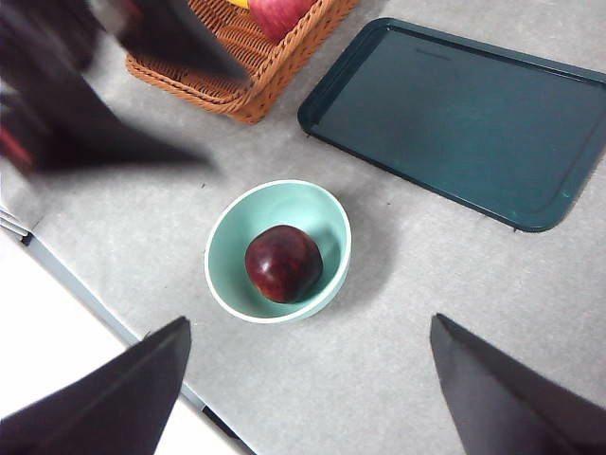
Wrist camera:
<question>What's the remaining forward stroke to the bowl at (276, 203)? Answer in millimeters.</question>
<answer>255 mm</answer>
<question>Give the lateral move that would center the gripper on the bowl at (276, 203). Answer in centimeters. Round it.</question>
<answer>Left by 3 cm</answer>
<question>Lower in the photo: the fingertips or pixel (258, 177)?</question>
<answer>The fingertips</answer>
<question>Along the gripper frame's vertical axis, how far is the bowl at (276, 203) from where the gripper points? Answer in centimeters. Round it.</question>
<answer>Down by 5 cm</answer>
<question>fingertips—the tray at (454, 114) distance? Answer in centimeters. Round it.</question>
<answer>34 cm</answer>
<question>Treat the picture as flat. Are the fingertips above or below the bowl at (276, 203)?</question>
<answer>Below</answer>
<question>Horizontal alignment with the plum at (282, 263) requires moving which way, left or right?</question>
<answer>Left</answer>
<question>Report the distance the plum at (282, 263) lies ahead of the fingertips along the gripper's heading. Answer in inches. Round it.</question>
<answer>7 in</answer>
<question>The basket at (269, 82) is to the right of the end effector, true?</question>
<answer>No</answer>
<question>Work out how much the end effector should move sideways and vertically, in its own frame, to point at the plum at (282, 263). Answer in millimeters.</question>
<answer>Left by 22 mm, down by 70 mm</answer>
